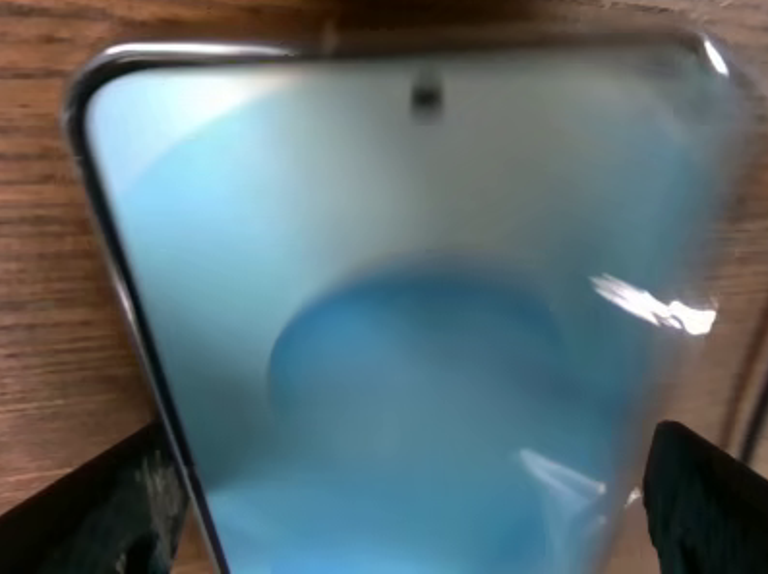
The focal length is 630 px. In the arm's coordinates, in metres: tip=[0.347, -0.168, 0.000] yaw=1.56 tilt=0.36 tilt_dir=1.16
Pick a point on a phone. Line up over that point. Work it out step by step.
Phone: pixel (426, 283)
Spot straight below the gripper: (420, 450)
Gap right in the picture ~ 0.001 m
Gap up in the picture ~ 0.032 m
Picture right, in the arm's axes = (cos(yaw), sin(yaw)) = (cos(1.56), sin(1.56)) = (0.011, 1.000)
Picture up, in the arm's axes = (-sin(yaw), cos(yaw)) = (-1.000, 0.011)
Move = gap right * picture right + gap up * picture up = 0.001 * (0.011, 1.000) + 0.032 * (-1.000, 0.011) = (-0.032, 0.001) m
Target = tip + move = (0.347, -0.168) + (-0.032, 0.001) = (0.315, -0.167) m
Distance to move = sqrt((-0.032)**2 + 0.001**2) = 0.032 m
Already lined up (within 0.02 m)? 0.032 >= 0.02, so no
